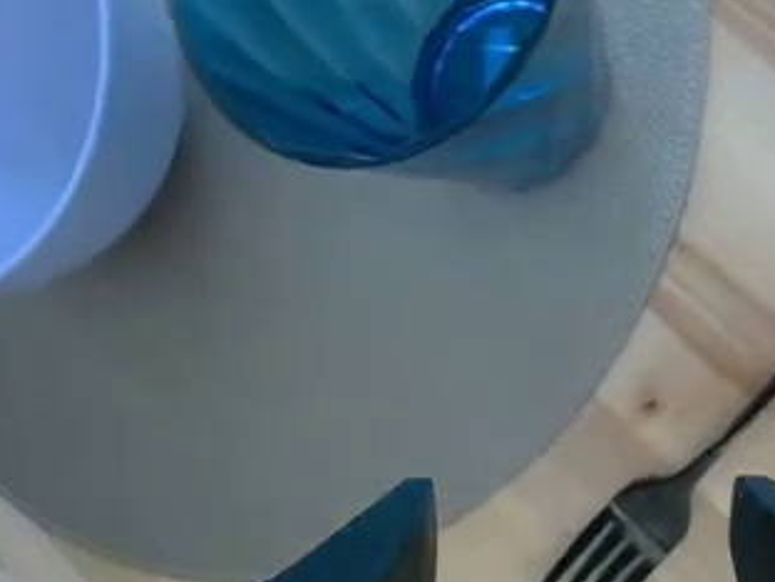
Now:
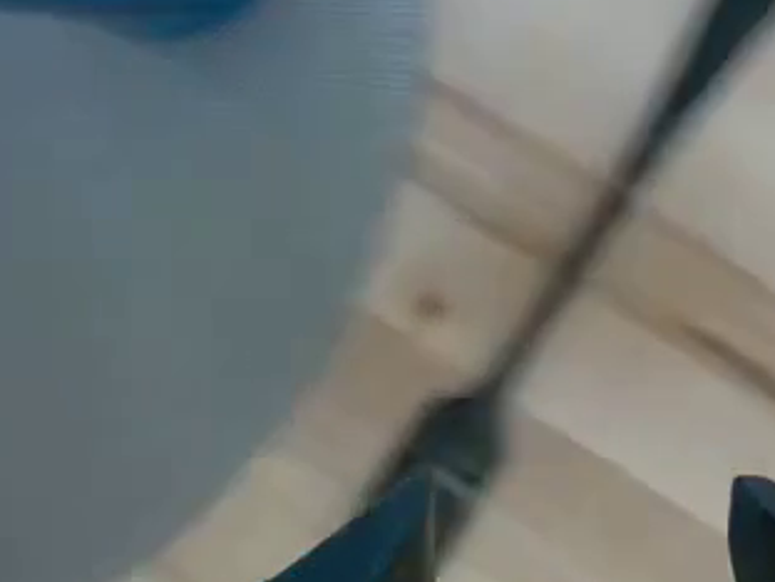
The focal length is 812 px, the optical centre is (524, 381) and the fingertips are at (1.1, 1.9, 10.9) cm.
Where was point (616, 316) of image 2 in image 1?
out of view
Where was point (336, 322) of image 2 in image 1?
[573, 400]
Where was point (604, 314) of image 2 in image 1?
out of view
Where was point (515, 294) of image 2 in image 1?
[714, 409]
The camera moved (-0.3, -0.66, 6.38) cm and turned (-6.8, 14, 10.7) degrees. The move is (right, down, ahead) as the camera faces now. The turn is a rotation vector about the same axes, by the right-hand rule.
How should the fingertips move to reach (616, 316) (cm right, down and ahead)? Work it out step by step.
In image 1: out of view, so can't triangulate
Depth by eye ~ 20.0 cm
Right of the camera = (x - centre x) * depth / focal length = (616 - 524) * 20.0 / 812 = 2.3 cm
Down from the camera = (y - centre y) * depth / focal length = (316 - 381) * 20.0 / 812 = -1.6 cm
Offset = (right, down, depth) - fingertips = (2.3, -1.6, 20.0) - (1.1, 1.9, 10.9) = (1.2, -3.5, 9.1) cm
Between the fingers? no
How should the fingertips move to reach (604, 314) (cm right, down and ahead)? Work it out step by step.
In image 1: out of view, so can't triangulate
Depth by eye ~ 20.0 cm
Right of the camera = (x - centre x) * depth / focal length = (604 - 524) * 20.0 / 812 = 2.0 cm
Down from the camera = (y - centre y) * depth / focal length = (314 - 381) * 20.0 / 812 = -1.7 cm
Offset = (right, down, depth) - fingertips = (2.0, -1.7, 20.0) - (1.1, 1.9, 10.9) = (0.9, -3.6, 9.1) cm
Between the fingers? no
